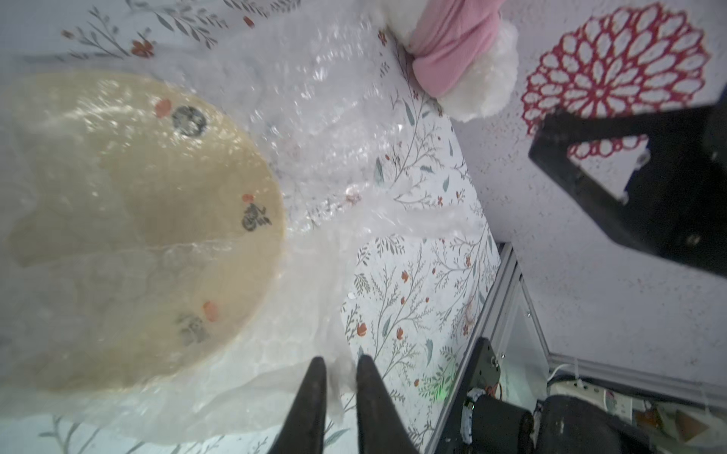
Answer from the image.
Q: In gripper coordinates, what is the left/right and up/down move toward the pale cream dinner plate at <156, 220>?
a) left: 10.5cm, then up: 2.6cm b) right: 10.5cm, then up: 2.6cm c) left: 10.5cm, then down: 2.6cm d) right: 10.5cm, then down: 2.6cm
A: a
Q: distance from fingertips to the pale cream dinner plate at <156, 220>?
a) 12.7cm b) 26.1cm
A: a
